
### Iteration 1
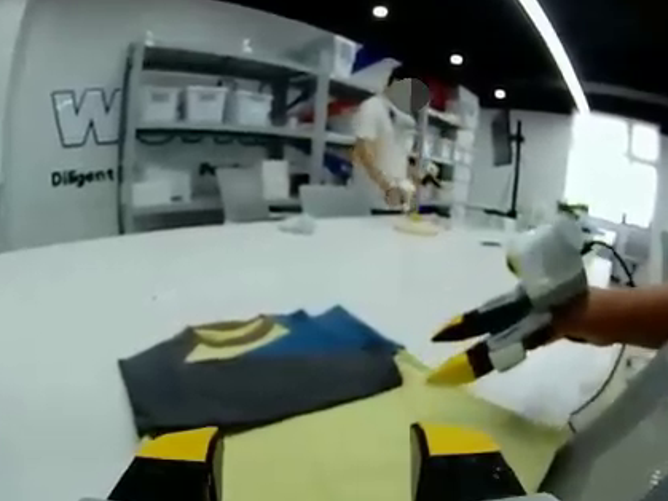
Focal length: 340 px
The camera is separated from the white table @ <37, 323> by 376 millimeters.
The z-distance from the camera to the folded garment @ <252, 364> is 378 millimeters.
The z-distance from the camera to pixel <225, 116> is 2263 millimeters.
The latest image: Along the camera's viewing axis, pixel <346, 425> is 299 millimeters out.

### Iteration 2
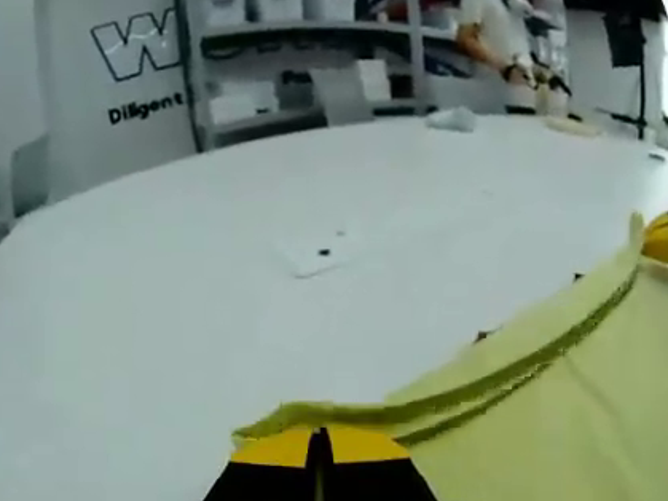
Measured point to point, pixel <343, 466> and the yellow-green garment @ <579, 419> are 111 millimeters apart.
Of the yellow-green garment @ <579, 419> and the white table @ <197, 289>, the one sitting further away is the white table.
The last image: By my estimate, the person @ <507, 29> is 1157 millimeters from the camera.
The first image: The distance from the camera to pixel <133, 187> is 1824 millimeters.
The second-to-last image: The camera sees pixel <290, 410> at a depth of 307 millimeters.
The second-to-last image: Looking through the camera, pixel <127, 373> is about 312 millimeters away.
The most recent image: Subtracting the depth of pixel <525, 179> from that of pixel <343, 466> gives -352 millimeters.
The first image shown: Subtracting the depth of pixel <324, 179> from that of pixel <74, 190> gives -1376 millimeters.
